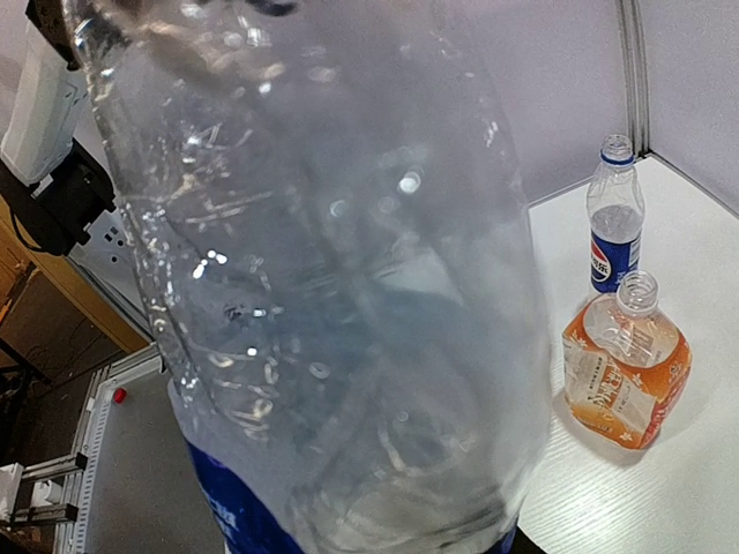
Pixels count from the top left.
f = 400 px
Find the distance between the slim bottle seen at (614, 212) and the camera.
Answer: 31.4 centimeters.
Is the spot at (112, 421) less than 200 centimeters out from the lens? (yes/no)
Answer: Yes.
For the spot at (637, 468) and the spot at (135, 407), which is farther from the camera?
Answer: The spot at (135, 407).
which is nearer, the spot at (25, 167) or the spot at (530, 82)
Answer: The spot at (25, 167).
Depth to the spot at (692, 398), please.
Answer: 29.7 centimeters.
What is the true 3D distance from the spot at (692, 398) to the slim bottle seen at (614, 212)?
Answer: 21.4 centimeters.
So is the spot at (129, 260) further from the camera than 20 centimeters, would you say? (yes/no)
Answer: Yes.
